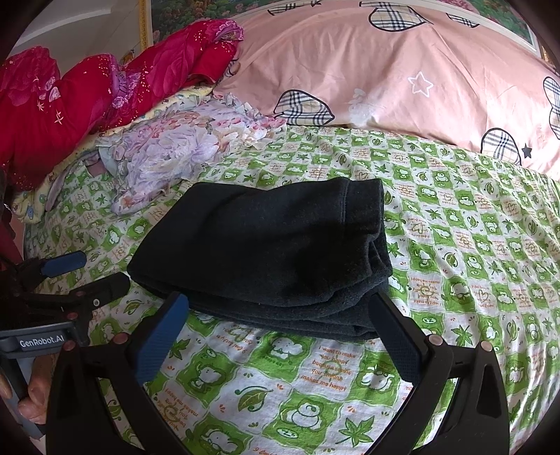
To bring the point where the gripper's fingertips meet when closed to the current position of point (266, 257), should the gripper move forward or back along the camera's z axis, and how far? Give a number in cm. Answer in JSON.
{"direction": "forward", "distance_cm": 3.4}

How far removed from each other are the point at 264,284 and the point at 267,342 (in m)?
0.054

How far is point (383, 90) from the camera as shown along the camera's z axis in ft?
1.162

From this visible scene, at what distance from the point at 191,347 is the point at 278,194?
6.18 inches

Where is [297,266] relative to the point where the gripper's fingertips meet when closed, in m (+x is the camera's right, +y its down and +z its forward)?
(0.013, -0.011, 0.026)

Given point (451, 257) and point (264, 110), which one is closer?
point (451, 257)

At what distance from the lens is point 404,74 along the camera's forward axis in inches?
12.30

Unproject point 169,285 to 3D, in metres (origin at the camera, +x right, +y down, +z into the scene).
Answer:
(-0.094, 0.048, 0.166)

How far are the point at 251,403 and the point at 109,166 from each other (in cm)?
54.0

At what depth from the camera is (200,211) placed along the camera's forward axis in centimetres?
22.2

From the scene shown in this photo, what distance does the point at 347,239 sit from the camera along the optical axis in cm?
14.9

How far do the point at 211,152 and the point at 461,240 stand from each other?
1.623 ft

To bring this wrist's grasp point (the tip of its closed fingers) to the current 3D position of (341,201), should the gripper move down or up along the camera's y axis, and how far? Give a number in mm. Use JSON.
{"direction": "up", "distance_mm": 60}

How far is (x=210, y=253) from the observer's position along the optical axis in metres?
0.175

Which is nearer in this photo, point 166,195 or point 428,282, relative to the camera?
point 428,282

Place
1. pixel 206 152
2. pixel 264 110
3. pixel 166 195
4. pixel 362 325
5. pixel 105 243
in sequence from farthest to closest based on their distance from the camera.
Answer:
1. pixel 264 110
2. pixel 206 152
3. pixel 166 195
4. pixel 105 243
5. pixel 362 325

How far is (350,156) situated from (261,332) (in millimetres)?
327

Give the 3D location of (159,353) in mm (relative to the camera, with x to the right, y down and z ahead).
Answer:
(-50, 52, 70)

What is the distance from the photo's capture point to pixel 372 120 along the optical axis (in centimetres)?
40.8

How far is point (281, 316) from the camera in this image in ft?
0.469

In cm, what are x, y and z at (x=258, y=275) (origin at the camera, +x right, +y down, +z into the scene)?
(-1.4, 3.2, 15.4)

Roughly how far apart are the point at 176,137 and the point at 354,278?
0.456 meters

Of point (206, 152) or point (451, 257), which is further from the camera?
point (206, 152)

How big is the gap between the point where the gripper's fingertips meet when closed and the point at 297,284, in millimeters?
22

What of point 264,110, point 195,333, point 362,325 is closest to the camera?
point 362,325

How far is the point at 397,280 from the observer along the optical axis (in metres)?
0.187

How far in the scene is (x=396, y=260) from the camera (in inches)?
8.10
